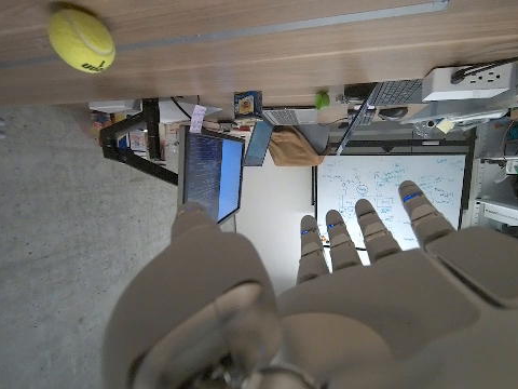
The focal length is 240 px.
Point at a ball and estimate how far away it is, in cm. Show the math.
Position in the image: (82, 39)
Opposite edges: (62, 58), (100, 20)
Apparent span = √((100 - 62)² + (58 - 20)²) = 54 px
Physical span ≈ 6.6 cm
Distance = focal length · physical span / apparent span = 240 · 6.6 / 54 = 29.3 cm
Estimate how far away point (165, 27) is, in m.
0.34
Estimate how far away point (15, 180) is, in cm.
85.0
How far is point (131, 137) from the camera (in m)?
1.05
